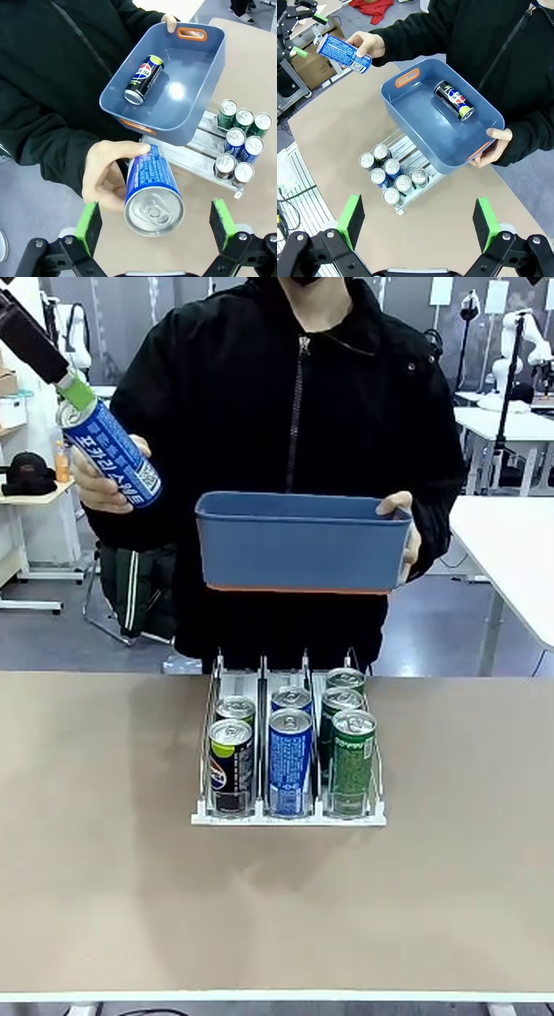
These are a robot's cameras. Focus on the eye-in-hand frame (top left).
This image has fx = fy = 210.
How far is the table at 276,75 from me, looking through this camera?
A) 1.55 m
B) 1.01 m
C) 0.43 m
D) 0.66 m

D

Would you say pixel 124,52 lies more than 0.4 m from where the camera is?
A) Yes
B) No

A

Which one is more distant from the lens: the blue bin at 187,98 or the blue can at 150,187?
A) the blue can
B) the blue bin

B

